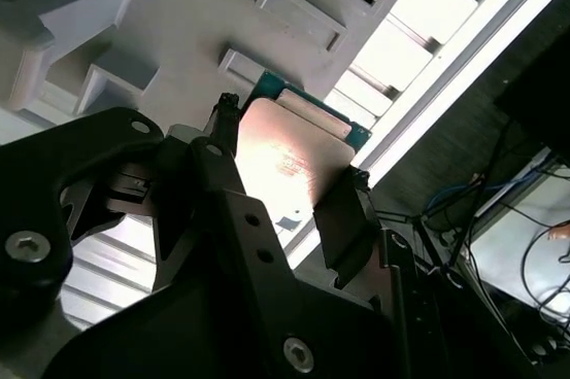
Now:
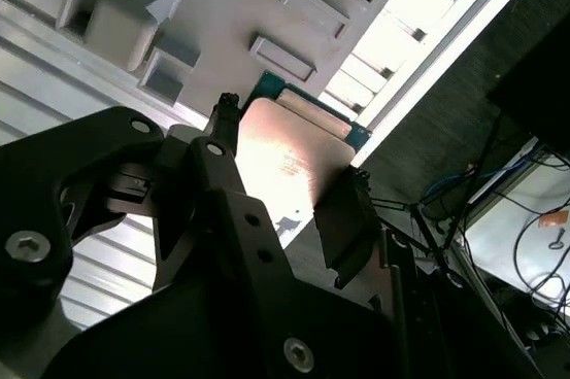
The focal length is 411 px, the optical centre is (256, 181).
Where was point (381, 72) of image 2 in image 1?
[386, 91]
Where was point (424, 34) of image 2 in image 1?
[439, 45]
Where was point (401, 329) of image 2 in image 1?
on the gripper
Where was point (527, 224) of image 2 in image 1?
[536, 236]
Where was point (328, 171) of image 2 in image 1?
moved
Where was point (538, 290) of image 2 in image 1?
[546, 305]
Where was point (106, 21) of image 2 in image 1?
out of view
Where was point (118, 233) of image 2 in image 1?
[74, 276]
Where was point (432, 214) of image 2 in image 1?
[435, 226]
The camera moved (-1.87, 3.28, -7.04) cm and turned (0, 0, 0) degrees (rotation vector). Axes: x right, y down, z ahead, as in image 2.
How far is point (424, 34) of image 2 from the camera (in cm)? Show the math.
Match in image 1: (439, 45)
Lens distortion: small
Without the rotation = (439, 45) rotated by (0, 0, 0) degrees = (439, 45)
Shift in x = 439 − 424 = 15 px
Pixels from centre = 439 − 256 = 183 px
Depth = (focal length × move right − pixels from centre × move ahead) / shift = (411 × (-1.87) − 183 × (-7.04)) / 15 = (-768.57 − (-1288.32)) / 15 = 519.75 / 15 = 34.6 cm
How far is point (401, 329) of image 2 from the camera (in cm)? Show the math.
Match in image 1: it moves with the camera, so can't triangulate
Depth by eye ≈ 8.0 cm
